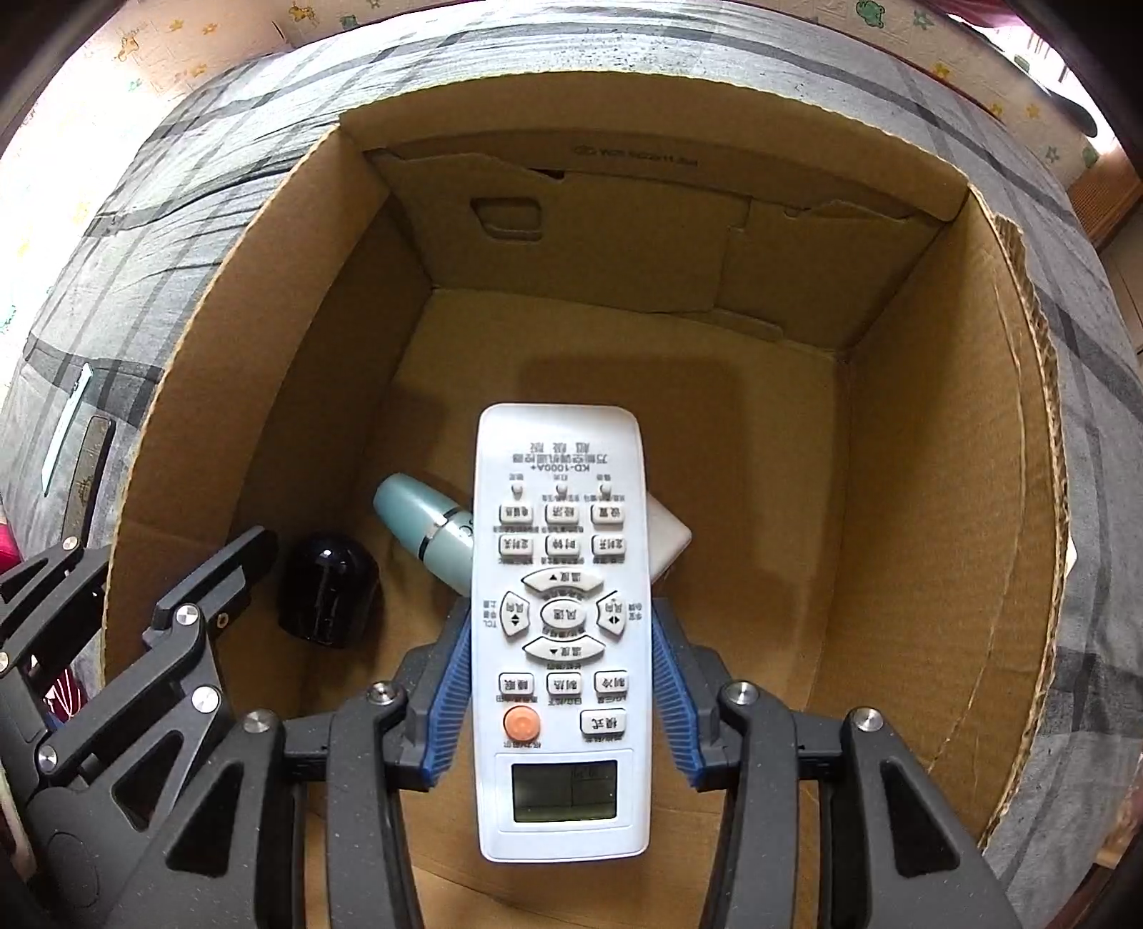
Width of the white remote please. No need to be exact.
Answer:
2 in
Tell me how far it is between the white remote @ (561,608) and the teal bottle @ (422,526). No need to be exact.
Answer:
3 in
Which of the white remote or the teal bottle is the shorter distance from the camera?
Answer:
The white remote
